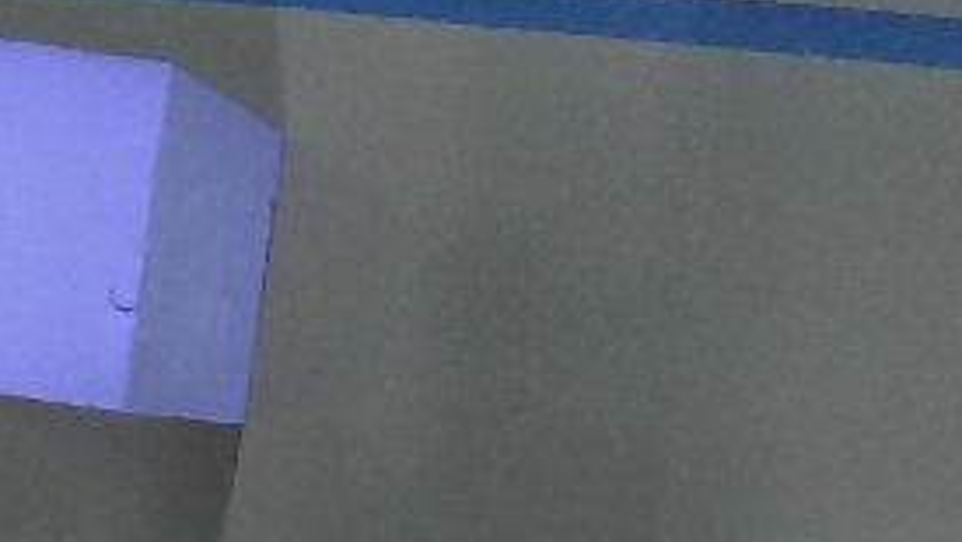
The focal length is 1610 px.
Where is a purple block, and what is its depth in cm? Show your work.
Position in the image: (40, 222)
Opposite edges: (14, 392), (63, 49)
Span in pixels = sqrt((63 - 14)^2 + (392 - 49)^2) = 346 px
True span ≈ 5.8 cm
Distance = focal length * true span / span in pixels = 1610 * 5.8 / 346 = 27.0 cm
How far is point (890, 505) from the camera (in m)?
0.324
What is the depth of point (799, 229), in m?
0.325
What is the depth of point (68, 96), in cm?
27.1
